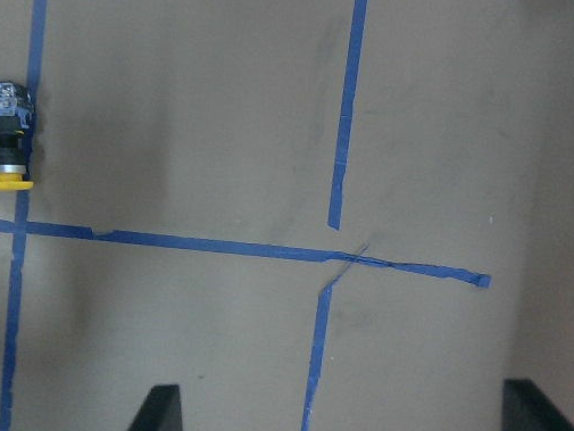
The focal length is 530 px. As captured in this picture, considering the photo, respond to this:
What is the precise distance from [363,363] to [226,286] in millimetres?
128

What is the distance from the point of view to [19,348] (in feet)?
1.385

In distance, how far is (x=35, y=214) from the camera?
41.3 cm

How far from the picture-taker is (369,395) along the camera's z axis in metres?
0.436

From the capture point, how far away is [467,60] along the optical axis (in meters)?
0.412

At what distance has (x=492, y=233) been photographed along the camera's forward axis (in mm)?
426

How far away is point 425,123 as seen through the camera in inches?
16.36

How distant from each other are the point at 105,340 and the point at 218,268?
10.7 centimetres

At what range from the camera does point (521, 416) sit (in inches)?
5.19

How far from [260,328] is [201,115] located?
0.175 m

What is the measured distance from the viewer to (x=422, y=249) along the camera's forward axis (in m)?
0.425

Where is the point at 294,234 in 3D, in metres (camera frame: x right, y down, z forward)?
(0.006, 0.015, 0.421)

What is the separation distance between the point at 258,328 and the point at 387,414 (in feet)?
0.425

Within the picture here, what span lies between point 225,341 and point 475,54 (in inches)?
11.94

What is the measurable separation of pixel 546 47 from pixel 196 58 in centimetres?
27.7

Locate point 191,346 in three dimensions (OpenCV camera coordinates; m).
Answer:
(-0.076, 0.105, 0.427)

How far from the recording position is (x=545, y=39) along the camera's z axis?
0.412 m

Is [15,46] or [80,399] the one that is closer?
[15,46]

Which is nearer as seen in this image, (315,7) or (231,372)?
(315,7)

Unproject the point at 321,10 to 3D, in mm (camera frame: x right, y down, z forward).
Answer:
(26, -158, 404)
